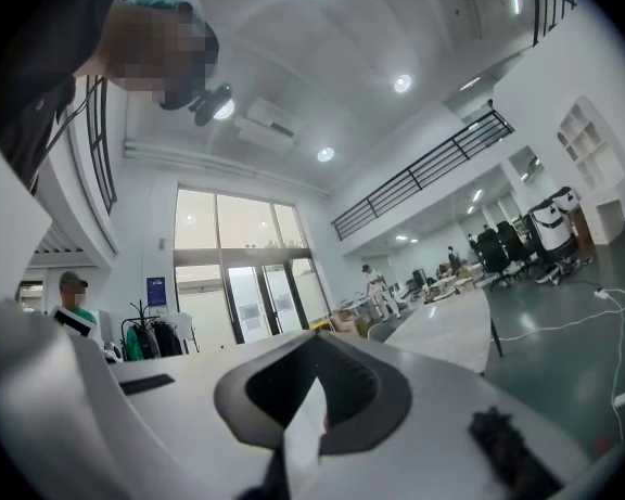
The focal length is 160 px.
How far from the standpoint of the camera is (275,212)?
15.381ft

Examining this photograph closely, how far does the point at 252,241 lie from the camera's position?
3.797m

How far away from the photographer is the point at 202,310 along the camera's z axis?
255.7 centimetres

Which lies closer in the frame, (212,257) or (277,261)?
(212,257)

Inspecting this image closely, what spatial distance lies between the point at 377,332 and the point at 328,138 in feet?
15.826

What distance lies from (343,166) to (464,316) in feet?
17.851

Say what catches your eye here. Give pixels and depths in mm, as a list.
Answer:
- table (453, 335): 626 mm

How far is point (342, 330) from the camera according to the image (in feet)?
11.882

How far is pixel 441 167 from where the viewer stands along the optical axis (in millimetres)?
3127

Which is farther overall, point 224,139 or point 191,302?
point 224,139

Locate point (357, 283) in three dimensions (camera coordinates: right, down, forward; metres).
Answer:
(1.438, 1.084, 5.041)

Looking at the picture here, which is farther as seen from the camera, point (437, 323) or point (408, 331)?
point (408, 331)

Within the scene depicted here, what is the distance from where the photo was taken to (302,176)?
5.135m

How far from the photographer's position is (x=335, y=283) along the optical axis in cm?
454.5

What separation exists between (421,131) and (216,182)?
5630mm

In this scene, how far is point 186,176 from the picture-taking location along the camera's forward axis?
3126 millimetres

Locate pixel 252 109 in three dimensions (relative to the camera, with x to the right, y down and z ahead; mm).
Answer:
(-1349, -3068, 2796)

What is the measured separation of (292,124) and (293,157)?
108.6 centimetres
